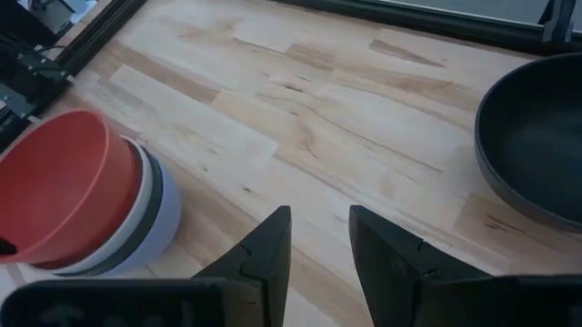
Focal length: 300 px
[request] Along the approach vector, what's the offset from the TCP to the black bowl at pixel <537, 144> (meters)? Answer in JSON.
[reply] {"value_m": 0.17}
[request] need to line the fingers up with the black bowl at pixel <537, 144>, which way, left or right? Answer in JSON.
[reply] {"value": "right"}
